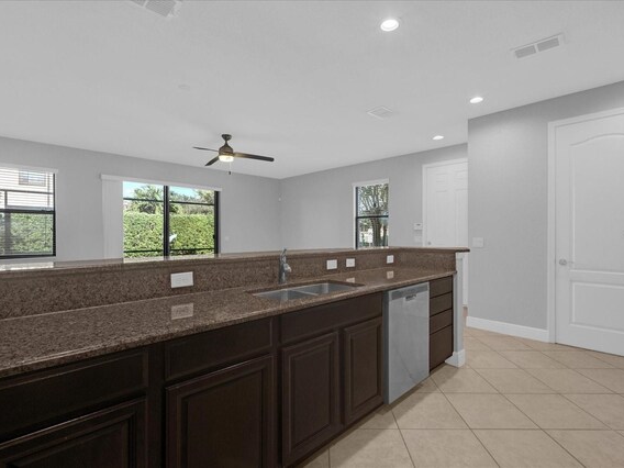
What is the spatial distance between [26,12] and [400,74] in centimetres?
291

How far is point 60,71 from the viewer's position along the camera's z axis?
287cm

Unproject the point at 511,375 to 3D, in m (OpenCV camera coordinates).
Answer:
(1.78, 1.26, 2.75)

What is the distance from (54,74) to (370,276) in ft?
11.4

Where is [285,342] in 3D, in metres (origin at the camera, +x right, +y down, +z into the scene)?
(-0.13, 0.53, 1.52)

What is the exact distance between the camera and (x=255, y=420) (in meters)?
1.38

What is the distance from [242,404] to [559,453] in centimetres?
185

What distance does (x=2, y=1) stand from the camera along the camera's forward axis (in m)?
2.02

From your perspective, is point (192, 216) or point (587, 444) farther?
point (192, 216)

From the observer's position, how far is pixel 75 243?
215 inches

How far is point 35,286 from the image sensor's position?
1.35 metres

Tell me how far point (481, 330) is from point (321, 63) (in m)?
3.70

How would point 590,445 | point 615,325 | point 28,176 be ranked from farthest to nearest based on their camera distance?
point 28,176 > point 615,325 > point 590,445

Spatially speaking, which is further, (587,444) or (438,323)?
(438,323)

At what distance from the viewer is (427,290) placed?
8.12 ft

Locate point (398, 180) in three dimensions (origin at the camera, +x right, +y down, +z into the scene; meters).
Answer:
(1.75, -1.08, 6.26)

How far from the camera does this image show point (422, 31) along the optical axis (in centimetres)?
232

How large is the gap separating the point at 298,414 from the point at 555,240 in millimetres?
3491

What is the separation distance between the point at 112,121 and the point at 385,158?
482cm

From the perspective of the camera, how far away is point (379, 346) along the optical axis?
81.5 inches

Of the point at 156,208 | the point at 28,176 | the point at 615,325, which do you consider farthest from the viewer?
the point at 156,208

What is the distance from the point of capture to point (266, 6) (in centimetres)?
207
